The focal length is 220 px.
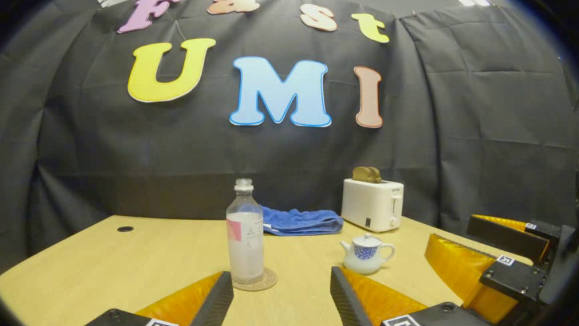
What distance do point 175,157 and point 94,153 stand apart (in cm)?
38.6

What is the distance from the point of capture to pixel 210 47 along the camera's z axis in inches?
27.94

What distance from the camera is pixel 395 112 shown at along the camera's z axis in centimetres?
88.8

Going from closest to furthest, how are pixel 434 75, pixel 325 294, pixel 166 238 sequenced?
pixel 325 294
pixel 166 238
pixel 434 75

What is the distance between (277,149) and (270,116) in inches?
5.50

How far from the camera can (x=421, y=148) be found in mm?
879

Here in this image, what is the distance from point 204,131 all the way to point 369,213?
644mm

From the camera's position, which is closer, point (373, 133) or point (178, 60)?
point (178, 60)

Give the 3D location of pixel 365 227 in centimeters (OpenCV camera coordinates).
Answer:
(25.7, 23.7, 65.3)

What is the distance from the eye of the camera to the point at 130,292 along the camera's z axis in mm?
236

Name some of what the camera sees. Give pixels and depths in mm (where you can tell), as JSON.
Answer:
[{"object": "round coaster", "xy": [262, 284], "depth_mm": 327}, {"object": "water bottle", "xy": [245, 232]}, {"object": "worktop", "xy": [131, 262], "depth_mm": 344}]

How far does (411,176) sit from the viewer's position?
0.855 m

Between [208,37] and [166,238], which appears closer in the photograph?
[166,238]

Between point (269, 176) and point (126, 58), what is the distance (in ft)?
2.864

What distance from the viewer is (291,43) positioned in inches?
31.07

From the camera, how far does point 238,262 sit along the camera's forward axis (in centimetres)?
31.0

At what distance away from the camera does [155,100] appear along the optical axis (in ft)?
2.153

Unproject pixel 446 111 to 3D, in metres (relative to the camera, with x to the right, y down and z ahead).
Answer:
(0.718, -0.285, 0.757)
